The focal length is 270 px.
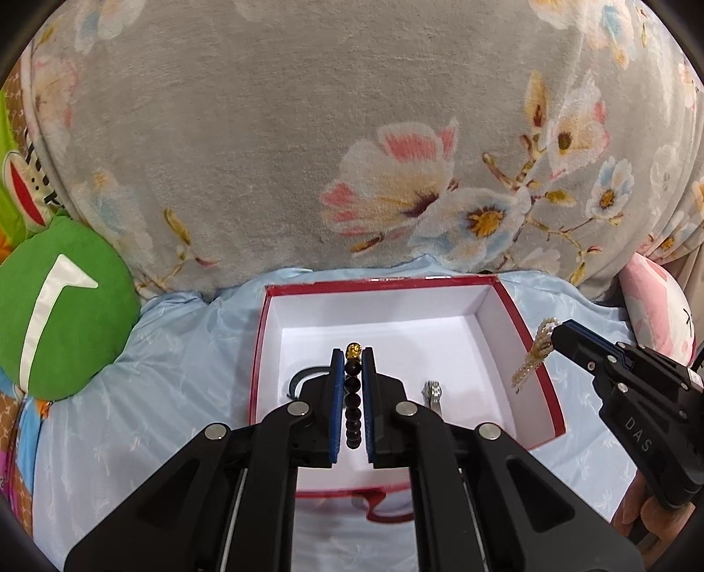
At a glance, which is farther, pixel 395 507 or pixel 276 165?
pixel 276 165

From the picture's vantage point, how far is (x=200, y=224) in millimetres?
336

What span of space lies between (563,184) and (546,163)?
0.07m

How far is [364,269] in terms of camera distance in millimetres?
454

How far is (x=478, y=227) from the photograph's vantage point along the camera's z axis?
1.312ft

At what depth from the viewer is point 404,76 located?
0.22 meters

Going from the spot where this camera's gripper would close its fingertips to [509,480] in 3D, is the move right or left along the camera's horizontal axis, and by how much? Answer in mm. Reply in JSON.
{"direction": "right", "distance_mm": 34}

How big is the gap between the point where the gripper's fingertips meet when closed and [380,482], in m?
0.23

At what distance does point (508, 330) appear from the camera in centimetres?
32.9

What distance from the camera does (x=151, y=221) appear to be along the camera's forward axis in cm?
31.4

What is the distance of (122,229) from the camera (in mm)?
315

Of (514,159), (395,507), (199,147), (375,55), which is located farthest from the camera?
(514,159)

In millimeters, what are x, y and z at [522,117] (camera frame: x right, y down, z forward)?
(223, -220, 252)

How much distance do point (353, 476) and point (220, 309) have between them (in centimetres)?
31.7

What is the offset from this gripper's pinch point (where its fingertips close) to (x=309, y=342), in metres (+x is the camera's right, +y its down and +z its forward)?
(-0.061, 0.047, 0.252)

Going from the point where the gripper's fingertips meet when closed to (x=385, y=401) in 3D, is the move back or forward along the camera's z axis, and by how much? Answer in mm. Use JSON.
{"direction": "back", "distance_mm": 51}

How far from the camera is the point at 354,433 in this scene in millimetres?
116

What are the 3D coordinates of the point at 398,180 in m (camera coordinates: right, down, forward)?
(0.061, -0.136, 0.329)

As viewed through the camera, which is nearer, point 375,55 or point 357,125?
point 375,55

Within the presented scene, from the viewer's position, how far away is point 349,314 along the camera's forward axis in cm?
38.6

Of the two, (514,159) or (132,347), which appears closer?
(514,159)

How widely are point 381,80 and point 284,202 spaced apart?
0.645 ft

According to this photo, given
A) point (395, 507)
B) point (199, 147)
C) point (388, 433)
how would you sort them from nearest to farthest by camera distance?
point (388, 433), point (395, 507), point (199, 147)

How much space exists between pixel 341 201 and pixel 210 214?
183 mm

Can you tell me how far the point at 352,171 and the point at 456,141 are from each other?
139 millimetres

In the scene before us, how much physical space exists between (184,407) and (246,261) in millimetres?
242

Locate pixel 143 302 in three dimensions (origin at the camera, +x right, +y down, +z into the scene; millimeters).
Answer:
(-416, 35, 422)
